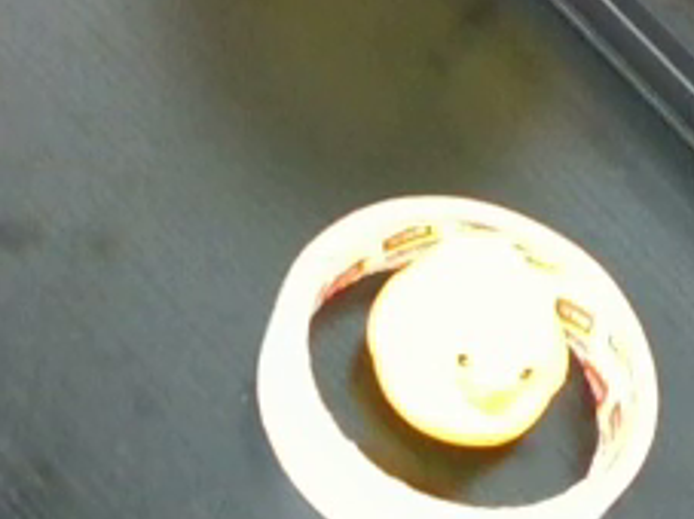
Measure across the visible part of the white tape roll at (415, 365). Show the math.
Physical size: about 9.3 cm
Edges: (279, 298), (635, 475)
Apparent size = sqrt((635 - 279)^2 + (475 - 298)^2) = 398 px
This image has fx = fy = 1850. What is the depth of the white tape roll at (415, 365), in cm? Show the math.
Depth = focal length * physical size / apparent size = 1850 * 9.3 / 398 = 43.2 cm
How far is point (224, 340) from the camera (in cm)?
44.2
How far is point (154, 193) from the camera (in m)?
0.457
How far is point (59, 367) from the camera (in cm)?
42.6
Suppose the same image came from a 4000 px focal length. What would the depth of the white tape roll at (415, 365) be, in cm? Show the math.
Depth = focal length * physical size / apparent size = 4000 * 9.3 / 398 = 93.5 cm
